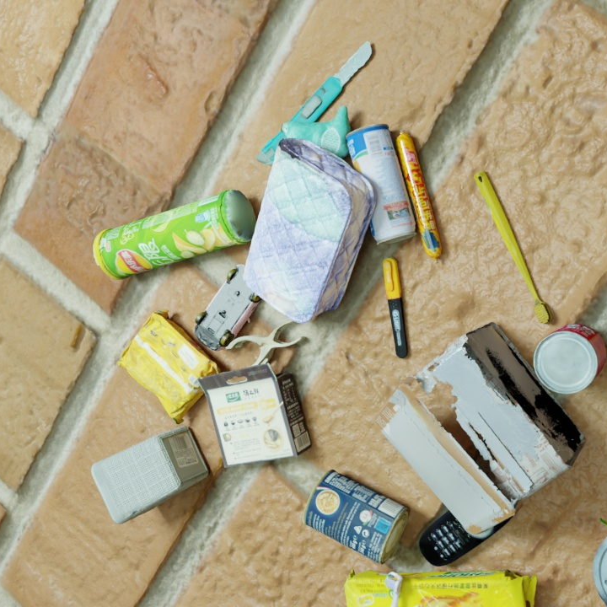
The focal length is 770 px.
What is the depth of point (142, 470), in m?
1.005
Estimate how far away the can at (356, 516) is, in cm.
94.7
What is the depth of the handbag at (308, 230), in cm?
92.2
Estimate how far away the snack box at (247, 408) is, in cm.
100.0
